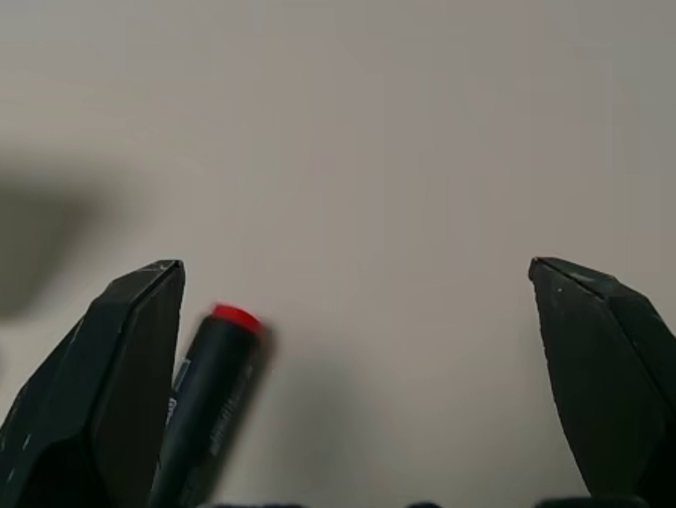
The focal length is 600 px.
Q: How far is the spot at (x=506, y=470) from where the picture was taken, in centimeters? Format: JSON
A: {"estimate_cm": 15.6}
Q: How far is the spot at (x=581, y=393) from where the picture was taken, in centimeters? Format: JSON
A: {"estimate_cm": 10.2}
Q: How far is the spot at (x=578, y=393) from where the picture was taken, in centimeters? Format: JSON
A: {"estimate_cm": 10.3}
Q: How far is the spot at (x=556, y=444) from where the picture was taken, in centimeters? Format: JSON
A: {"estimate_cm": 15.9}
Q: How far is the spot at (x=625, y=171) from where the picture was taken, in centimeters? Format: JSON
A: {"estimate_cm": 21.0}
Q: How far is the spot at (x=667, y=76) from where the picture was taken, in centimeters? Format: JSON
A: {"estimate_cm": 23.5}
